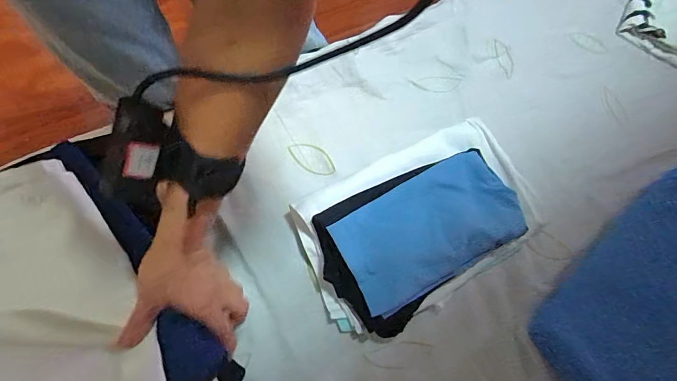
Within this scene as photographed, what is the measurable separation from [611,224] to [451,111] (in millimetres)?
302

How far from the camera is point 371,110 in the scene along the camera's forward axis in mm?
632

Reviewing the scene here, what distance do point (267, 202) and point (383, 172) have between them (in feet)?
0.531

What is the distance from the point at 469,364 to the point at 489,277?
113 millimetres

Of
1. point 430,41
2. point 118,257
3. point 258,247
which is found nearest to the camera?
point 118,257

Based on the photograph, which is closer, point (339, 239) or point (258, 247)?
point (339, 239)

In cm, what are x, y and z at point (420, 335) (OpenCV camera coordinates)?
(10.4, 18.4, 51.1)

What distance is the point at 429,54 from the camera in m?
0.694

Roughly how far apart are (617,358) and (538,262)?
0.454 ft

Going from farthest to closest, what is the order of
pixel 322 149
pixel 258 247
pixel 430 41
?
pixel 430 41 > pixel 322 149 > pixel 258 247

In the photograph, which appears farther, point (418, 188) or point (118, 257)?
point (418, 188)

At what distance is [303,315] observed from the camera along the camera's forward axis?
497 mm

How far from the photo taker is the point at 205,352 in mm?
356

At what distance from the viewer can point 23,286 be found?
331mm

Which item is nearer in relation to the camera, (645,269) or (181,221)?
(181,221)

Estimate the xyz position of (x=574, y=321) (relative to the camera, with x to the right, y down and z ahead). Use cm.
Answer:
(29.7, 16.5, 50.7)

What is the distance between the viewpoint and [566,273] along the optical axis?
1.809 feet

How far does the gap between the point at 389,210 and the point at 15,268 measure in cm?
36.9

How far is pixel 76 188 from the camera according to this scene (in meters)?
0.346

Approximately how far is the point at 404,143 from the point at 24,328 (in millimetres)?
484

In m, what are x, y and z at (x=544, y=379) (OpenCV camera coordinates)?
(0.250, 0.230, 0.489)

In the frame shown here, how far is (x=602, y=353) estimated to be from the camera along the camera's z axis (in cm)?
48.5

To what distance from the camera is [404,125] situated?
62.6cm
